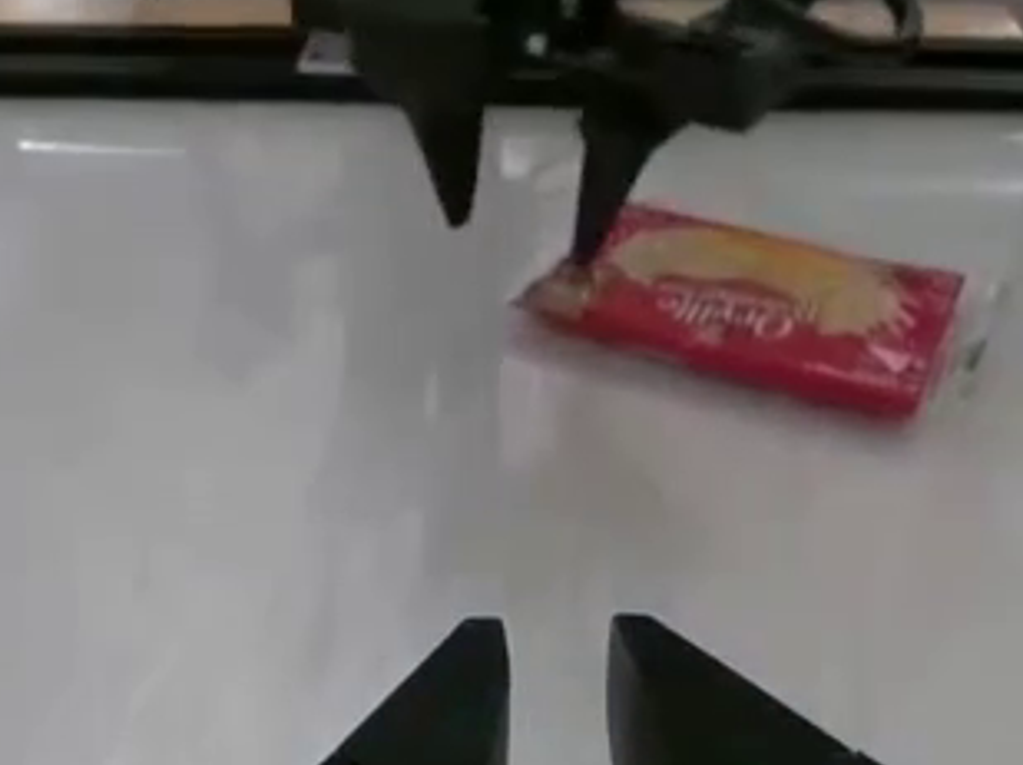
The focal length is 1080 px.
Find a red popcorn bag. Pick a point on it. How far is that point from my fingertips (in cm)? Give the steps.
Where the fingertips would meet: pixel (559, 682), depth ≈ 11.0 cm
Red popcorn bag: pixel (822, 322), depth ≈ 42.2 cm
Forward = object depth - fingertip depth = 42.2 - 11.0 = 31.2 cm
Right of the fingertips ≈ 13.3 cm
Down from the fingertips ≈ -8.7 cm
Straight-line distance = √(forward² + right² + down²) = √(31.2² + 13.3² + (-8.7)²) = 35.0 cm
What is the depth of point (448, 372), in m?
0.432
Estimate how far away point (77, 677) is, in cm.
32.6
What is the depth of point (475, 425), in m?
0.407
